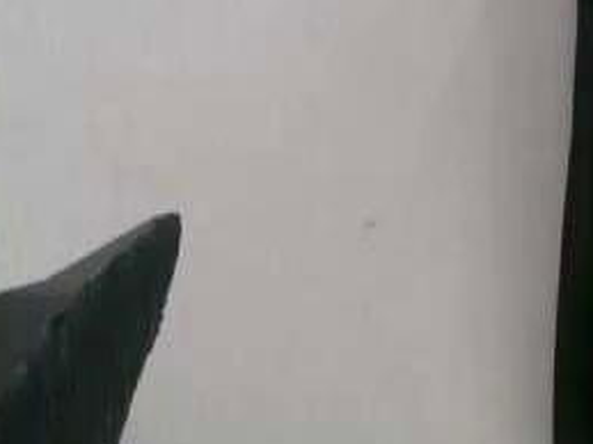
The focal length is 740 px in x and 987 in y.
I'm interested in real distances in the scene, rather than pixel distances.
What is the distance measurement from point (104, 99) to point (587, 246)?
1.012 ft

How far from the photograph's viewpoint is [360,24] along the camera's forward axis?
466 millimetres

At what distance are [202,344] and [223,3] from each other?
0.550ft

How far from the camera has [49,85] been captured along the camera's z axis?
49.6cm

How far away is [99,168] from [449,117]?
0.226 metres

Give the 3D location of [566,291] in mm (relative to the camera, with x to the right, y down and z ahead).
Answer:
(167, 33, 440)

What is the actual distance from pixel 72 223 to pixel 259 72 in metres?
0.144

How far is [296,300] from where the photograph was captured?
49.8cm

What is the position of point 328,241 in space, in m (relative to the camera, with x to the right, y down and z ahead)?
(0.022, 0.010, 0.489)

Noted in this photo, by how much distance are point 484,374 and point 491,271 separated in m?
0.054

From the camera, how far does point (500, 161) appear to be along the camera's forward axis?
0.468 metres

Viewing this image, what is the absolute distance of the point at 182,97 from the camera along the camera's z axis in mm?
487

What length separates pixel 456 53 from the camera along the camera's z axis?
462 mm

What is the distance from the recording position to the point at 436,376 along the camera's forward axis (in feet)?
1.620

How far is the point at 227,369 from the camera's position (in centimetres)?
51.0

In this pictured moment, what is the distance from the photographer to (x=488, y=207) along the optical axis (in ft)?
1.551

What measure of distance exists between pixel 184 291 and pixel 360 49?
166 millimetres

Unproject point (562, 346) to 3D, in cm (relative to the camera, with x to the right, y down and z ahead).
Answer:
(16.8, 6.0, 45.1)
